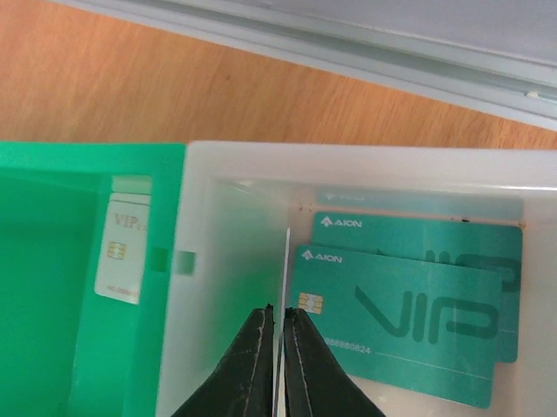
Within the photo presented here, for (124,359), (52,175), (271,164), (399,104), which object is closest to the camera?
(271,164)

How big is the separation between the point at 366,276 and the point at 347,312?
1.8 cm

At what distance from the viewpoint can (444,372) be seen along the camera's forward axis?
0.137 metres

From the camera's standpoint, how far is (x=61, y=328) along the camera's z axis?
18.7cm

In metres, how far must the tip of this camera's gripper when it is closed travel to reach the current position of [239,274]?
0.025

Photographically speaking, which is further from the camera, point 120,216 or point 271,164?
point 120,216

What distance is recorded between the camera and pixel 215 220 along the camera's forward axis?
0.097 m

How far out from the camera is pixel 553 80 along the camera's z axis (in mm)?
181

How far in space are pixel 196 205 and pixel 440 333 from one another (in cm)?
11.3

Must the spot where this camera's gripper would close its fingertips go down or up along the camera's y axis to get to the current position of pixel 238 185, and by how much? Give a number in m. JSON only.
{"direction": "up", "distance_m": 0.040}

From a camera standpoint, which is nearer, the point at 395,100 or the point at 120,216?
the point at 395,100

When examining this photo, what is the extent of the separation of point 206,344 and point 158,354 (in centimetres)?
1.3

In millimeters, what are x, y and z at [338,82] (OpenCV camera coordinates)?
(31, -62, 169)

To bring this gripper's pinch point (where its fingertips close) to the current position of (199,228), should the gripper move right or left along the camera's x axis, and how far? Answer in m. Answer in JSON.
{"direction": "left", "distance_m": 0.022}

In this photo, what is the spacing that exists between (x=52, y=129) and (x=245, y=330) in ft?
0.732

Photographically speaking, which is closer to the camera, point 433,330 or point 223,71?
point 433,330

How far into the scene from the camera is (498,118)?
0.145 meters

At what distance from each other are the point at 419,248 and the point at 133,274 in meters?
0.146

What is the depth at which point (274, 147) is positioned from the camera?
9.1 centimetres

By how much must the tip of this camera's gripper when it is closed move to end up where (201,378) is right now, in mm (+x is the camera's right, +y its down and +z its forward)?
(-22, 15, 1)

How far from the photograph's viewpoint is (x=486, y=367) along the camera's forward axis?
13.3 cm

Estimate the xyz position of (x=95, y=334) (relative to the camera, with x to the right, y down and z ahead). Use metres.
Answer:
(-0.103, 0.073, 0.193)

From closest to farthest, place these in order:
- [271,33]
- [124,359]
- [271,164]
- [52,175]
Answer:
[271,164] < [52,175] < [124,359] < [271,33]

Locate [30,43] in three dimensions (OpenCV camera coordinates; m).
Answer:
(-0.178, -0.118, 0.245)

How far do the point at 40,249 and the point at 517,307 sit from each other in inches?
8.60

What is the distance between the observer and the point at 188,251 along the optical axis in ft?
0.313

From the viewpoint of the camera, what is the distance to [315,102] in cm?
17.2
